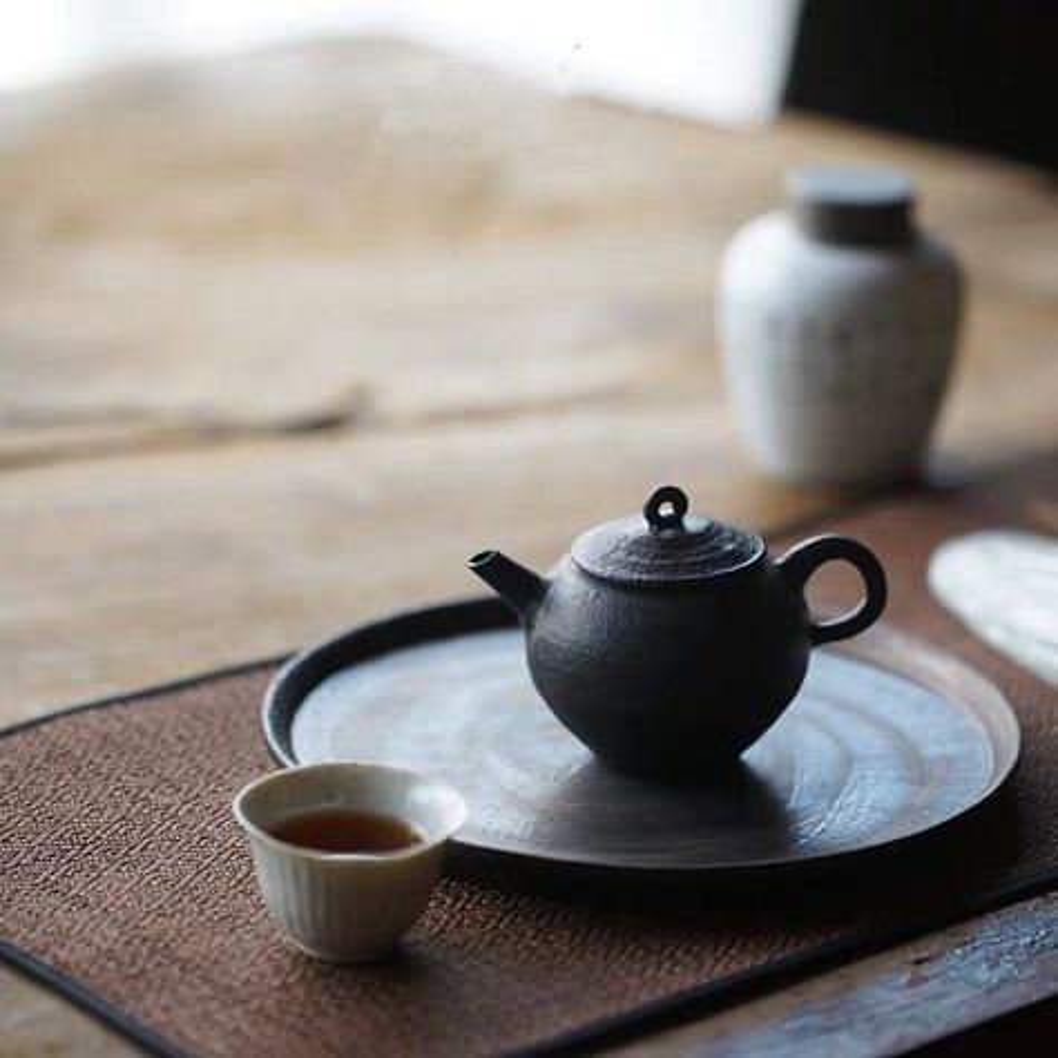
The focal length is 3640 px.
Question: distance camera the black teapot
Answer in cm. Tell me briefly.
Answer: 117 cm.

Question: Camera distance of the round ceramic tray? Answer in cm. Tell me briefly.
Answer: Depth: 119 cm.

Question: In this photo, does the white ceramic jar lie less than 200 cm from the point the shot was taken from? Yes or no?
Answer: Yes

